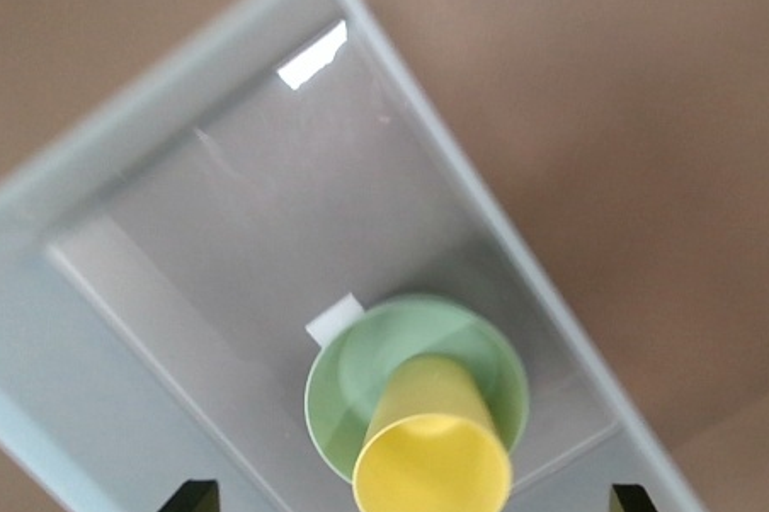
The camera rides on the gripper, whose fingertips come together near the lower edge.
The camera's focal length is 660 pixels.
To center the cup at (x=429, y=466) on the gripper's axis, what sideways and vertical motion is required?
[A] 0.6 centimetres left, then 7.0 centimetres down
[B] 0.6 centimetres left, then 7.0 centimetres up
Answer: [A]
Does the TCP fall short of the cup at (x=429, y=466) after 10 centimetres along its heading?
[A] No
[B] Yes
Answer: [B]
